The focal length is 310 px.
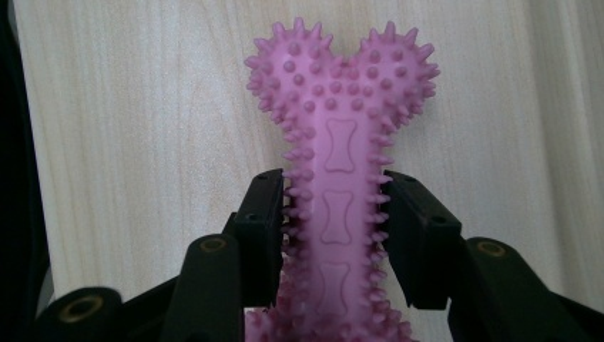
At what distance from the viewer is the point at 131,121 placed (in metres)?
0.12

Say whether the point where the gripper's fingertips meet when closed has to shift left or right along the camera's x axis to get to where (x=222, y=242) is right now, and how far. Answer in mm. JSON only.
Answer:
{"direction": "left", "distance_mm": 26}

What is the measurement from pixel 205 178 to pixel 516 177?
118 millimetres

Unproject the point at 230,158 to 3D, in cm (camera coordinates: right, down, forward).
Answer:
(-2.8, -0.5, 11.9)

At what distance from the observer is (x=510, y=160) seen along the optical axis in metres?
0.12

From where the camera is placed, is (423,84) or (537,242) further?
(537,242)

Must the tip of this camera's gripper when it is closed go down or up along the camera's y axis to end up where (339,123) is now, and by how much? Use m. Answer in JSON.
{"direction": "up", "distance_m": 0.018}

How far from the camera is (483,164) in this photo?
116mm

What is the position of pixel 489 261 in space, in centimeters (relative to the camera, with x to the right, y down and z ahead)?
(3.7, 1.8, 6.1)

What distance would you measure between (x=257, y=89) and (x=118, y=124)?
0.07 metres

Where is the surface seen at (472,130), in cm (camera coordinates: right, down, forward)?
(6.4, -1.5, 11.6)

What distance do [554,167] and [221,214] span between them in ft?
0.42

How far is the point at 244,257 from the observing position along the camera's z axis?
6.9cm

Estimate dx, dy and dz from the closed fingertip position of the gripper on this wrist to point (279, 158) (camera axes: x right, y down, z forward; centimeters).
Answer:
(-1.7, -1.1, 0.6)

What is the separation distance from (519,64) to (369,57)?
0.08 m

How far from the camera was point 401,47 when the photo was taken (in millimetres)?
75

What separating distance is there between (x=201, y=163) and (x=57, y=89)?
0.07 m

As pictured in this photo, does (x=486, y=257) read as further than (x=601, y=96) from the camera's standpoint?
No

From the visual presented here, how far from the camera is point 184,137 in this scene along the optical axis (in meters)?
0.12

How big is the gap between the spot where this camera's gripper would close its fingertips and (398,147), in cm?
3.2

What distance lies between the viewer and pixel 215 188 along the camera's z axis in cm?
12.0

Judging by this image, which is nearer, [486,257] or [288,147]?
[486,257]

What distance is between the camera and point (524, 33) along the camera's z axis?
116 mm

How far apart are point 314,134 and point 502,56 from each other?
9.1 centimetres

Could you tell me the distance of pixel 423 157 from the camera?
117 mm
